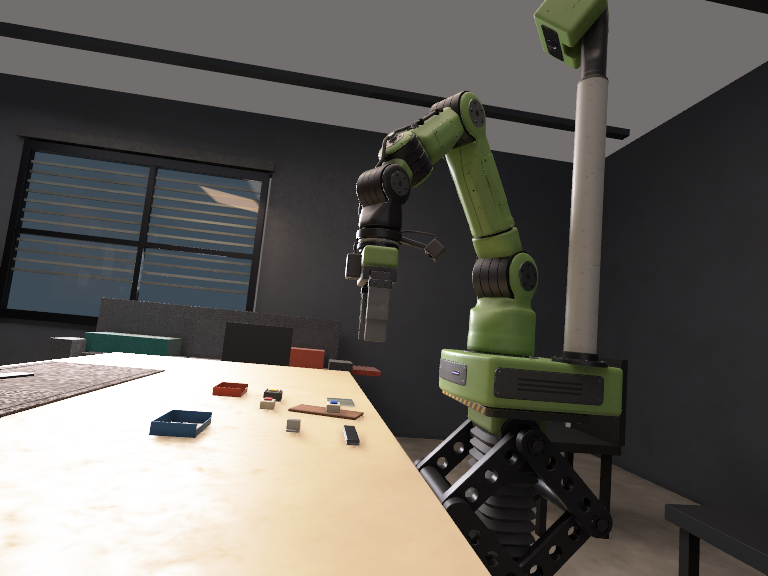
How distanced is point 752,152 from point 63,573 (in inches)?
155.65

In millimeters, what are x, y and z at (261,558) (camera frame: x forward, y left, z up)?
(417, 115, -254)

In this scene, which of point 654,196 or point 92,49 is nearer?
point 92,49

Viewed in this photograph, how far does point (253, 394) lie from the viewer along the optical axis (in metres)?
1.36

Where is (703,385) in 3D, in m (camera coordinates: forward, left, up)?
(3.158, -2.273, -0.694)

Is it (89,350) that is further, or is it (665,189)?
(665,189)

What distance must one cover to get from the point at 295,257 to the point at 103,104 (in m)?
2.27

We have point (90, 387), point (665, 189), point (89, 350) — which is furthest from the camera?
point (665, 189)

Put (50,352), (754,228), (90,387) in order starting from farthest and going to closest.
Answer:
(50,352), (754,228), (90,387)

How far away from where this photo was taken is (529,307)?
88.1cm

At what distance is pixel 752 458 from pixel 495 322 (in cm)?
298.6

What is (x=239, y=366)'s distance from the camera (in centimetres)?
215.0

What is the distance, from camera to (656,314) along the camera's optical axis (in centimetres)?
367.3

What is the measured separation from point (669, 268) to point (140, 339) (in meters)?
4.21

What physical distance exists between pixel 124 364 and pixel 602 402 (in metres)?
1.77

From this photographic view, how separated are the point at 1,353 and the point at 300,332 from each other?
8.483ft

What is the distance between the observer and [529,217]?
4677 mm

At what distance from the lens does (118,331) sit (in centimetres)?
369.2

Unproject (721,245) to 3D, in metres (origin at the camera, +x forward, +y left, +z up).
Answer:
(3.137, -2.385, 0.300)

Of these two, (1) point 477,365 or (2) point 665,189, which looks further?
(2) point 665,189

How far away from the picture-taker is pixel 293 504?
0.55m

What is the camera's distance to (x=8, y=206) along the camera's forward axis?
3.96 metres

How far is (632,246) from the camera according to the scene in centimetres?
405.2
